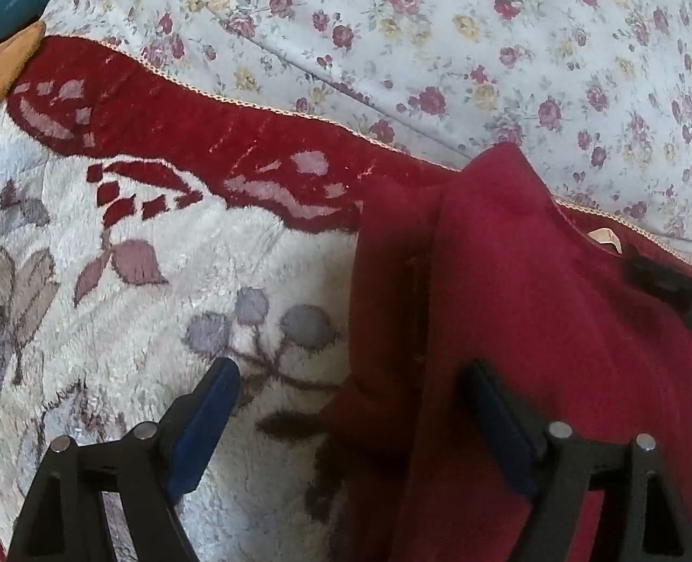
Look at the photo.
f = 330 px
the spot at pixel [456, 447] z distance from camera: 3.7 inches
farthest of the spot at pixel [551, 400] and the spot at pixel [190, 123]: the spot at pixel [190, 123]
depth of the spot at pixel [389, 346]: 5.2 inches
the spot at pixel [361, 114] vs the spot at pixel [239, 169] depth delta: 1.5 inches
measured depth of the spot at pixel [249, 321]: 6.0 inches
